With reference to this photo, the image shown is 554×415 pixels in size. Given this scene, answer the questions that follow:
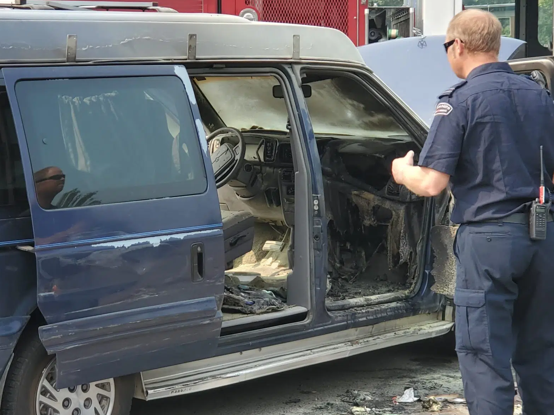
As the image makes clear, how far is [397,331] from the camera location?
5.82 meters

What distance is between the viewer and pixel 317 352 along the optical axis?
532cm

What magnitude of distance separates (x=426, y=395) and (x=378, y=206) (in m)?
1.14

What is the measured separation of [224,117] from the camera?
6588mm

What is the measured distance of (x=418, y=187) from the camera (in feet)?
13.6

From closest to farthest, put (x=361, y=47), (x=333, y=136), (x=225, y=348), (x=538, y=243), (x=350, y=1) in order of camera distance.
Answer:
(x=538, y=243) < (x=225, y=348) < (x=333, y=136) < (x=361, y=47) < (x=350, y=1)

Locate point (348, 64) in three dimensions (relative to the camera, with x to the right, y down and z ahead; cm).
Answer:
(37, -74, 560)

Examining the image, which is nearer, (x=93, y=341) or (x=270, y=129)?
(x=93, y=341)

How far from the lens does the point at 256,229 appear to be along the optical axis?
259 inches

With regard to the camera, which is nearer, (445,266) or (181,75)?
(181,75)

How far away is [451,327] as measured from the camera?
603cm

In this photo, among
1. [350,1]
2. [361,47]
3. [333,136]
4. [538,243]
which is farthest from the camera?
[350,1]

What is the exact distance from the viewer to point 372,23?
9927 mm

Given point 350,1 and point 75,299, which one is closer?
point 75,299

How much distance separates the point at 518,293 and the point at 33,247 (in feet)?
6.11

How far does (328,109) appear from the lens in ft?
20.2

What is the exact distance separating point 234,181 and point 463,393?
1.98m

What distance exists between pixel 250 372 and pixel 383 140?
1827 mm

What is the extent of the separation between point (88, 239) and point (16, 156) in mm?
430

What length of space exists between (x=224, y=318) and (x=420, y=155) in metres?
1.57

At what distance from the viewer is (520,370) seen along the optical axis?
14.1 feet

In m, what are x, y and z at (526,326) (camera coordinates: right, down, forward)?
(0.96, 0.46, 4.23)

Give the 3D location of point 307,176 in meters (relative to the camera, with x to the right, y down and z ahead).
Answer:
(0.15, -0.15, 5.30)
